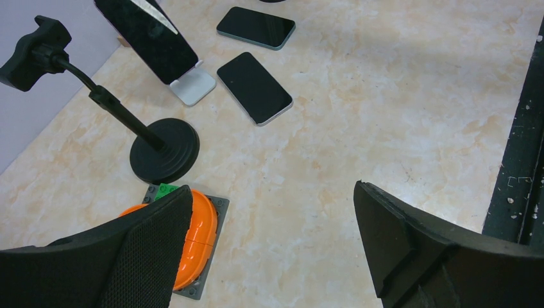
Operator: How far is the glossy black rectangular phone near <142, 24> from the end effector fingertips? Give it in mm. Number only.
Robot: 380
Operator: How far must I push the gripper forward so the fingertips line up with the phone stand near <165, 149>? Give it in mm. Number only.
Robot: 197
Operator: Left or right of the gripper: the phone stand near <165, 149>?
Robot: left
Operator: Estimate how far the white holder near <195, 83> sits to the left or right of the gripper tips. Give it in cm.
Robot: left by 14.3
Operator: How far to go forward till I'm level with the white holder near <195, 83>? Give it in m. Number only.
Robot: 0.326
